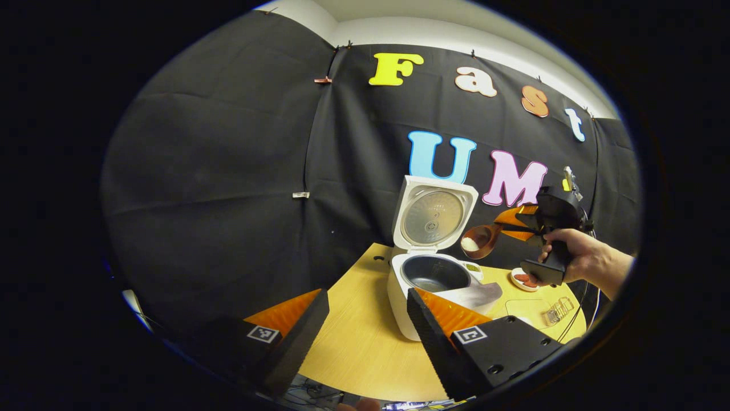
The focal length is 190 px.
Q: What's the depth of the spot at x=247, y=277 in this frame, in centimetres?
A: 63.1 cm
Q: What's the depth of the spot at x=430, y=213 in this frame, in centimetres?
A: 50.1 cm
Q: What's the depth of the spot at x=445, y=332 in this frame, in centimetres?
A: 7.1 cm
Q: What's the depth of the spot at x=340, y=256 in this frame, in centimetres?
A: 105.2 cm
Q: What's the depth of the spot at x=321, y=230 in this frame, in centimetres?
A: 100.2 cm
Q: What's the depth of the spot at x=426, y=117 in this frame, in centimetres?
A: 74.8 cm
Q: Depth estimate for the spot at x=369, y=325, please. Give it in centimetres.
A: 39.6 cm
